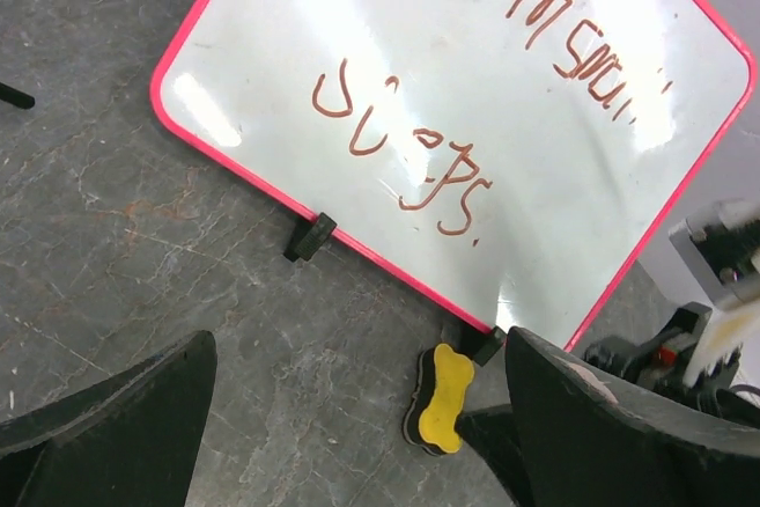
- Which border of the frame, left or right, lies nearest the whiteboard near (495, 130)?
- right
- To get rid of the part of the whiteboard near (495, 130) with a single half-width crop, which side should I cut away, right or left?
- right
